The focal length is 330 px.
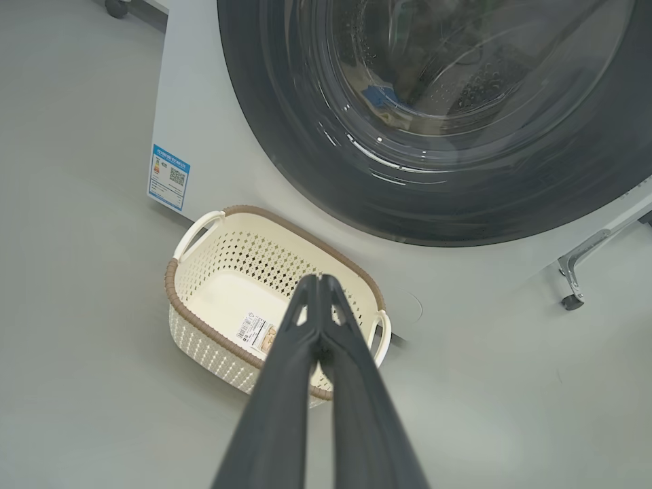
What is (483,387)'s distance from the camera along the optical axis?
2.287ft

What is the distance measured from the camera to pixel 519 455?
631 millimetres

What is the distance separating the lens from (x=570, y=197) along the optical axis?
0.356m

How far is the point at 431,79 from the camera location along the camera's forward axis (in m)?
0.381

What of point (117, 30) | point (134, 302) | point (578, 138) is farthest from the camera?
point (117, 30)

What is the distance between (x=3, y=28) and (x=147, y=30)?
0.379m

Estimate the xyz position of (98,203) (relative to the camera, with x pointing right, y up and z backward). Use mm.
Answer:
(-399, 72, -563)

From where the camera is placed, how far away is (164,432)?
0.408m

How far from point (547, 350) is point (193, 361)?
887mm

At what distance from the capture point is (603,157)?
1.081ft

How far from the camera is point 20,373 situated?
37.7 cm

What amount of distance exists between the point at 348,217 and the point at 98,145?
0.547m

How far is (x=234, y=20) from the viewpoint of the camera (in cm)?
33.3

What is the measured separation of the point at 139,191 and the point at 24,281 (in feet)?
0.801

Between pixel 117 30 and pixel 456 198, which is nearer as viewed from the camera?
pixel 456 198

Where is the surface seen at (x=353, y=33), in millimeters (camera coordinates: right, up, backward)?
(31, 238, -366)

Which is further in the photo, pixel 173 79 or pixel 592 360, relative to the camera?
pixel 592 360

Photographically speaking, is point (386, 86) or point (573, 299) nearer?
point (386, 86)

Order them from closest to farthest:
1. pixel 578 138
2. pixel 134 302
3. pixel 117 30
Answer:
pixel 578 138 < pixel 134 302 < pixel 117 30

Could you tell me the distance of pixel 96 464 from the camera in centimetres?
36.0

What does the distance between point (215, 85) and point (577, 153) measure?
423 millimetres

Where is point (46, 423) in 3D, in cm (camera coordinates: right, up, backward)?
(-31.8, -20.5, -36.1)

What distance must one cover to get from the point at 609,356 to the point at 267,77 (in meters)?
1.264
